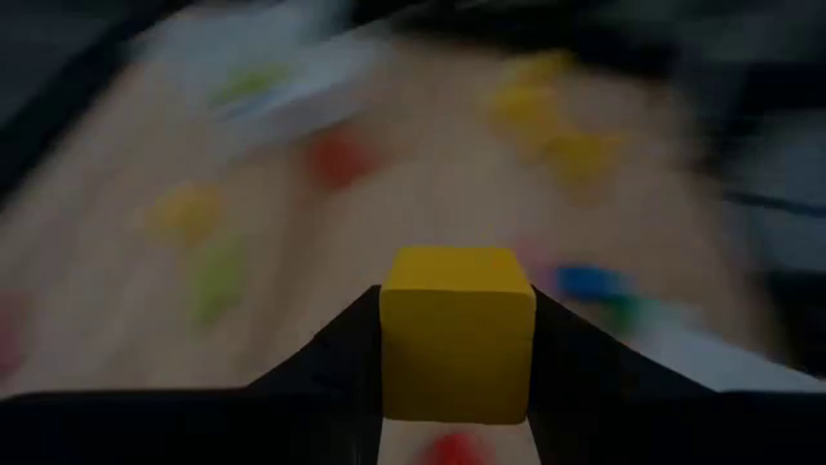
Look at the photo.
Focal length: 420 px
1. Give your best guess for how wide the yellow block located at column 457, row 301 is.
About 3 cm, judging by the image.
